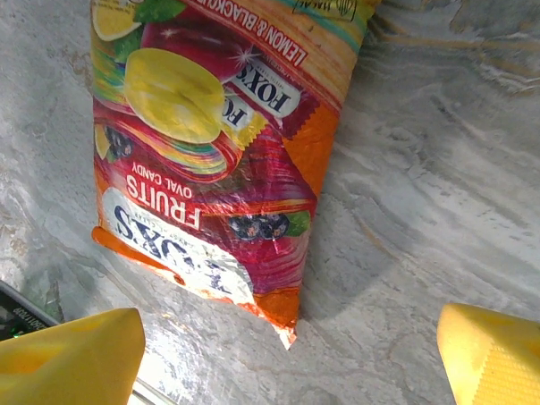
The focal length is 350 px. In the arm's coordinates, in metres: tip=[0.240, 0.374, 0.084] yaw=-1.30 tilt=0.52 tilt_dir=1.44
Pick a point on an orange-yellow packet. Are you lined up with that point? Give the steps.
Orange-yellow packet: pixel (223, 71)
Spot straight below the gripper: (359, 240)
Gap right in the image ≈ -0.042 m
Gap up in the image ≈ 0.068 m
Image right, in the arm's axes = (cos(yaw), sin(yaw)) = (cos(-1.30), sin(-1.30)) = (0.267, -0.964)
Image up, in the arm's axes = (-sin(yaw), cos(yaw)) = (0.964, 0.267)
Move = gap right · image right + gap up · image up = -0.042 · (0.267, -0.964) + 0.068 · (0.964, 0.267) = (0.054, 0.059) m
Goal = tip + move = (0.240, 0.374) + (0.054, 0.059) = (0.294, 0.433) m
Length of the move = √(0.054² + 0.059²) = 0.080 m
Lined up (within 0.02 m)? 0.080 ≥ 0.02, so no
